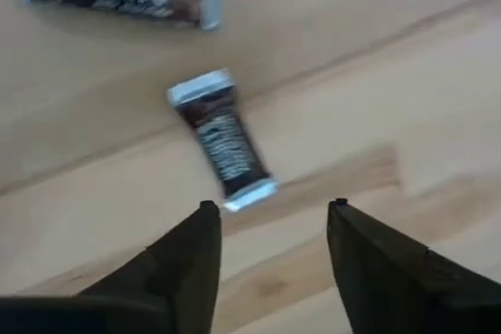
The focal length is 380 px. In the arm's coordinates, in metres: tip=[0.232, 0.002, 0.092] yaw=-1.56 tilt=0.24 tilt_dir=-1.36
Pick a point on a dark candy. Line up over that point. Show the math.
Dark candy: at (219, 141)
Going straight down, the gripper lands at: (219, 136)
Gap right in the picture ≈ 0.000 m
Gap up in the picture ≈ -0.003 m
Picture right, in the arm's axes = (cos(yaw), sin(yaw)) = (cos(-1.56), sin(-1.56)) = (0.011, -1.000)
Picture up, in the arm's axes = (-sin(yaw), cos(yaw)) = (1.000, 0.011)
Move = gap right × picture right + gap up × picture up = 0.000 × (0.011, -1.000) + (-0.003) × (1.000, 0.011) = (-0.003, 0.000) m
New position = tip + move = (0.232, 0.002) + (-0.003, 0.000) = (0.229, 0.002) m
Length of the move = √((-0.003)² + 0.000²) = 0.003 m
Lined up to begin with (within 0.02 m)? 0.003 < 0.02, so yes
